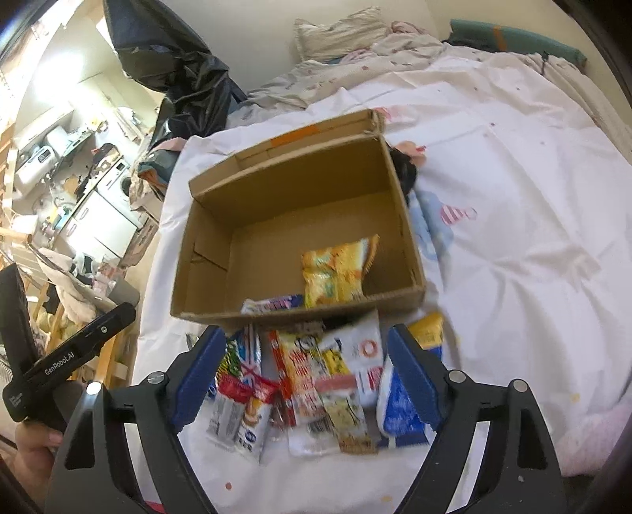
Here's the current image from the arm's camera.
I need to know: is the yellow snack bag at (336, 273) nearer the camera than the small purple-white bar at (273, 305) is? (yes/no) yes
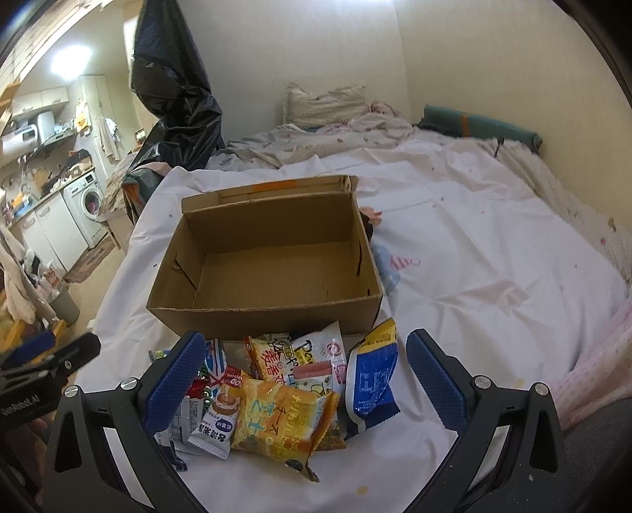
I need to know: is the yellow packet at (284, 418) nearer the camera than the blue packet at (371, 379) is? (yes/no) yes
